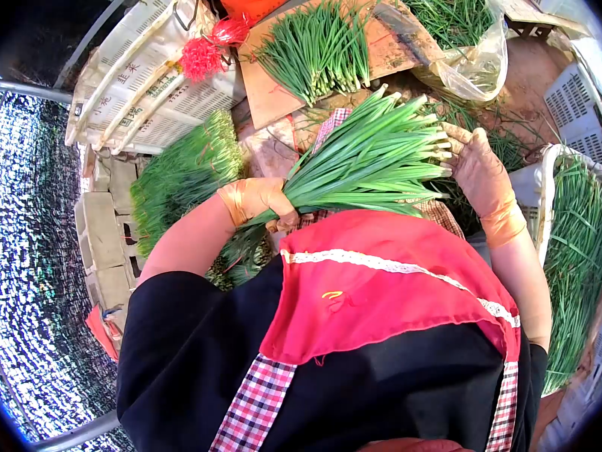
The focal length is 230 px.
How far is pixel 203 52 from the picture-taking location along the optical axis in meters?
0.442

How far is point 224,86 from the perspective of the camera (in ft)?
2.380

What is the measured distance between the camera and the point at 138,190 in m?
1.038

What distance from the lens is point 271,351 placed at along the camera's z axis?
13.1 centimetres

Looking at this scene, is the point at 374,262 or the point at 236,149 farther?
the point at 236,149

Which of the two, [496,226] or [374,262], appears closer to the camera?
[374,262]

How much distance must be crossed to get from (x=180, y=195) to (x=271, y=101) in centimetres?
60.7

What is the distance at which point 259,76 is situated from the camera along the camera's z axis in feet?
1.857

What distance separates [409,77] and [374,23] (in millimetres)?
268

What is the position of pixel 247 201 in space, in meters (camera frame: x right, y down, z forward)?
(-0.076, -0.035, 0.323)

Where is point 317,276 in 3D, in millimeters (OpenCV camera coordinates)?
(12, 38, 172)

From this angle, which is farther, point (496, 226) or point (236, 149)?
point (236, 149)

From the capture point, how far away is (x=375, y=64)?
44.6 centimetres

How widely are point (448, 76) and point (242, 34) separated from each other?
0.598 m

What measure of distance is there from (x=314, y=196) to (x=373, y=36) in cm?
50.4

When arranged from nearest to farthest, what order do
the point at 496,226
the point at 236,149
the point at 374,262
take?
the point at 374,262 → the point at 496,226 → the point at 236,149

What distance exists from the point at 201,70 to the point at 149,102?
265 mm

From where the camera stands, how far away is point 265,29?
547 millimetres

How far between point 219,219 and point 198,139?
2.469 ft

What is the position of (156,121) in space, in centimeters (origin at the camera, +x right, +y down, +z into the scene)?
(-57.2, -40.3, 71.1)

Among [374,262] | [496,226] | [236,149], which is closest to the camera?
[374,262]

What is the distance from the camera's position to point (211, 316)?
17.1cm

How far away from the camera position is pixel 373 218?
0.712 ft
